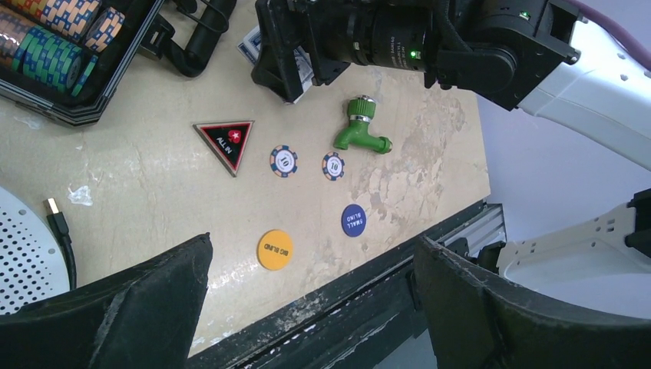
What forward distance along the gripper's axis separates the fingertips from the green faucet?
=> Roughly 285mm.
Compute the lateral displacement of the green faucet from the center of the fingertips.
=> Right: 41mm.
